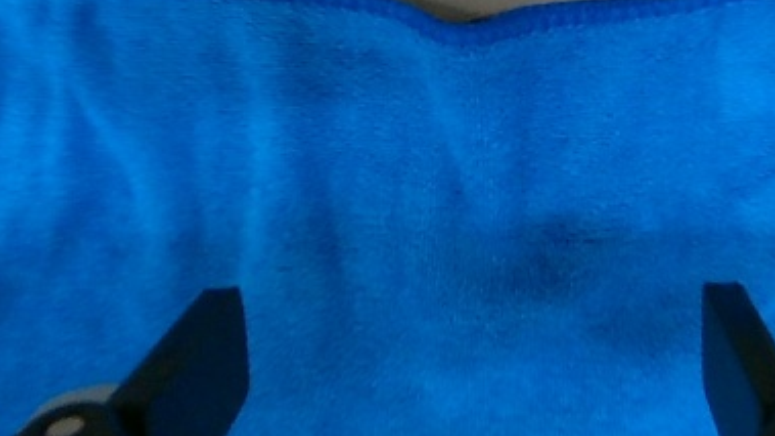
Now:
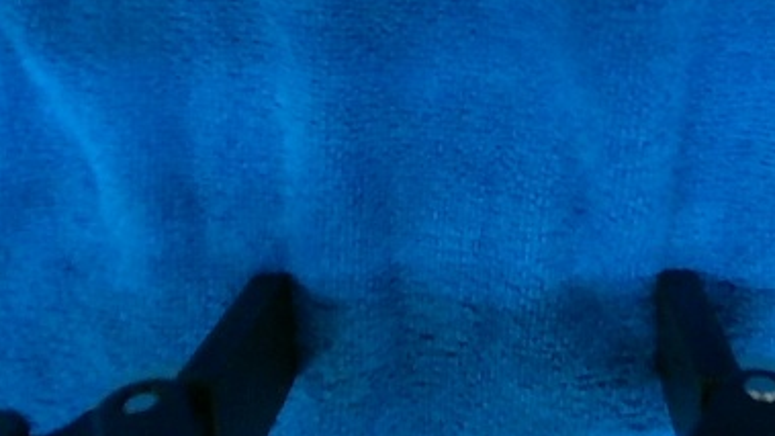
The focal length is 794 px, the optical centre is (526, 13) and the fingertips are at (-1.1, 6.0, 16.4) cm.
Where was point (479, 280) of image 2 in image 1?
[392, 244]
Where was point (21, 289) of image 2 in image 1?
[83, 269]
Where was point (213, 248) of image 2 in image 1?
[211, 233]
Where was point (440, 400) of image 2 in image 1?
[371, 334]
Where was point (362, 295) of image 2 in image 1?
[312, 255]
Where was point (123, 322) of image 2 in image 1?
[150, 289]
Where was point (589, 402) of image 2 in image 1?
[470, 329]
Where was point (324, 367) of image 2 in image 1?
[287, 313]
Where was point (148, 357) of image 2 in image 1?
[168, 313]
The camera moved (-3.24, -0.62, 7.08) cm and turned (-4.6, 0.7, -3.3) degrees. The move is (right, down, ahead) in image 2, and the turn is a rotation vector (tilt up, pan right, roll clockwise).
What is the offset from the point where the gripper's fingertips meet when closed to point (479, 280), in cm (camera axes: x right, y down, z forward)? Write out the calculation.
Same point in image 1: (392, 244)
Lens distortion: small
With the camera's turn undone = (392, 244) rotated by (4.6, -0.7, 3.3) degrees = (374, 169)
Shift in y = 169 - 280 = -111 px
Pixels from centre = 169 - 13 = 156 px
Depth = (focal length × move down - pixels from centre × move ahead) / shift = (794 × (-0.62) - 156 × 7.08) / (-111) = (-492.28 - 1104.48) / (-111) = -1596.76 / (-111) = 14.4 cm
Right of the camera = (x - centre x) × depth / focal length = (479 - 526) × 14.4 / 794 = -0.9 cm
Down from the camera = (y - centre y) × depth / focal length = (280 - 13) × 14.4 / 794 = 4.8 cm
From the fingertips = (right, down, depth) - fingertips = (-0.9, 4.8, 14.4) - (-1.1, 6.0, 16.4) = (0.2, -1.2, -2.0) cm
Would the fingertips close on that exact spot? maybe
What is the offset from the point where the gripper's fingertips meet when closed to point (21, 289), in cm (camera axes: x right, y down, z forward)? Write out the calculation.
Same point in image 1: (83, 269)
Lens distortion: small
With the camera's turn undone = (83, 269) rotated by (4.6, -0.7, 3.3) degrees = (68, 176)
Shift in y = 176 - 289 = -113 px
Pixels from centre = 176 - 13 = 163 px
Depth = (focal length × move down - pixels from centre × move ahead) / shift = (794 × (-0.62) - 163 × 7.08) / (-113) = (-492.28 - 1154.04) / (-113) = -1646.32 / (-113) = 14.6 cm
Right of the camera = (x - centre x) × depth / focal length = (21 - 526) × 14.6 / 794 = -9.3 cm
Down from the camera = (y - centre y) × depth / focal length = (289 - 13) × 14.6 / 794 = 5.1 cm
From the fingertips = (right, down, depth) - fingertips = (-9.3, 5.1, 14.6) - (-1.1, 6.0, 16.4) = (-8.2, -0.9, -1.8) cm
Would the fingertips close on that exact spot? no
